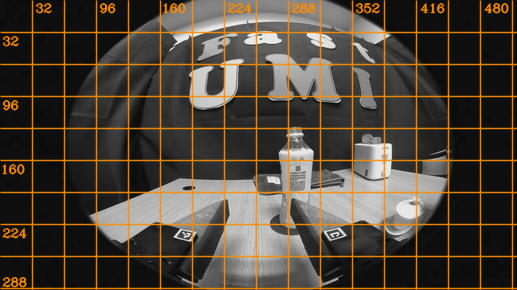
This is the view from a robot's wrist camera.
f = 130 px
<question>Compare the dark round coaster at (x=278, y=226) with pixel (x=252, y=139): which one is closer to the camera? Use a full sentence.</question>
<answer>Weighing the dark round coaster at (x=278, y=226) against pixel (x=252, y=139) for camera distance, the nearer is the dark round coaster at (x=278, y=226).</answer>
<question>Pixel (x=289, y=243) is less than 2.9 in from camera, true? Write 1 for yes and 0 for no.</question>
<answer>0</answer>
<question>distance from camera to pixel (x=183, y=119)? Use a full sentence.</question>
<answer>The z-distance from the camera to pixel (x=183, y=119) is 23.8 in.</answer>
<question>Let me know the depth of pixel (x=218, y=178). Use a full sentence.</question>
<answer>Pixel (x=218, y=178) sits 25.2 in from the camera.</answer>
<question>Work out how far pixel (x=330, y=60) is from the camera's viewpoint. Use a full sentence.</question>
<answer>The estimated depth of pixel (x=330, y=60) from the camera is 20.1 in.</answer>
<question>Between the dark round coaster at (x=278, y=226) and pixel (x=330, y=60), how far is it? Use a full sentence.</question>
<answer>The vector from pixel (x=330, y=60) to the dark round coaster at (x=278, y=226) has a length of 36.6 in.</answer>
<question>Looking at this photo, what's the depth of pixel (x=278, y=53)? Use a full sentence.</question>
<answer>The distance from the camera to pixel (x=278, y=53) comes out to 20.9 in.</answer>
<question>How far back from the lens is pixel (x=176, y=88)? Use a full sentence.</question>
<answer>The distance from the camera to pixel (x=176, y=88) comes out to 23.2 in.</answer>
